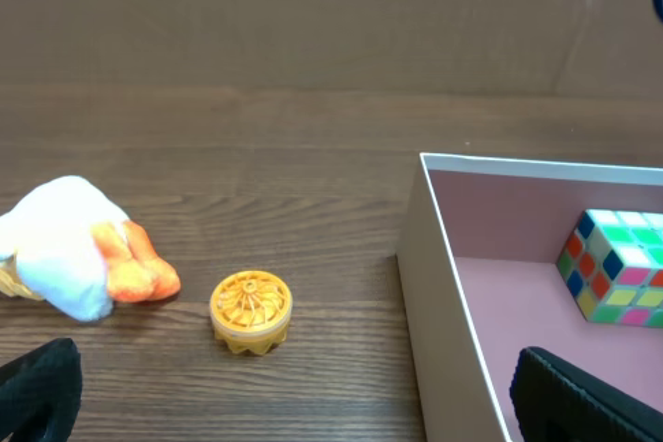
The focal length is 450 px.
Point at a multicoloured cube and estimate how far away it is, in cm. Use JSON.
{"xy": [636, 271], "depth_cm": 27.3}
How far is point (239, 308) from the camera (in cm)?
27.2
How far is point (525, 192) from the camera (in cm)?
31.0
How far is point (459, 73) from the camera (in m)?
0.596
